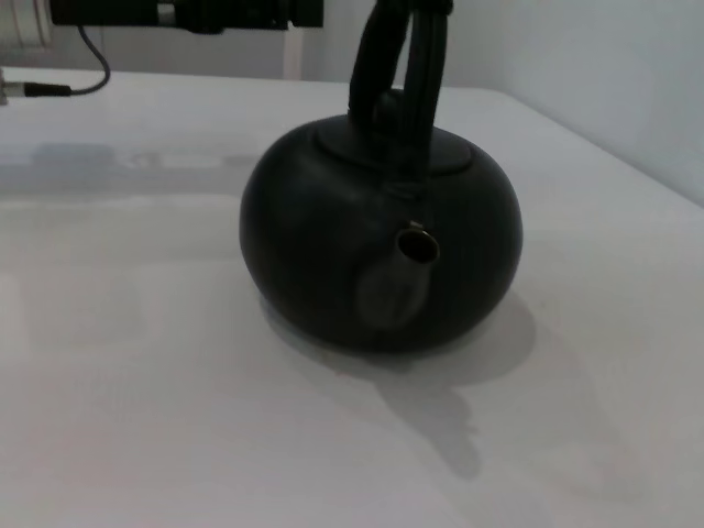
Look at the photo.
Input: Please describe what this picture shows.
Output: A dark, rounded teapot with an upright handle stands on a glossy white surface, with pale walls behind it and part of some black and silver equipment with a cable at the upper left.
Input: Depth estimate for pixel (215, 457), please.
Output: 24.8cm.
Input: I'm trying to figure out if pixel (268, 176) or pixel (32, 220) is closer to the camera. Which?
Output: Pixel (268, 176).
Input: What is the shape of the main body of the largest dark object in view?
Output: Its body is rounded, like a slightly flattened sphere.
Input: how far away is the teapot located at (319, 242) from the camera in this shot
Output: 27.0cm.
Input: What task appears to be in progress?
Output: The task is not clear from this single image, though it may involve handling the teapot.
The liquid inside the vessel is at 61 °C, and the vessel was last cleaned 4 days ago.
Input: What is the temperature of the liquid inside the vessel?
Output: 61 °C
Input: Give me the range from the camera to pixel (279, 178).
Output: 28.7cm.
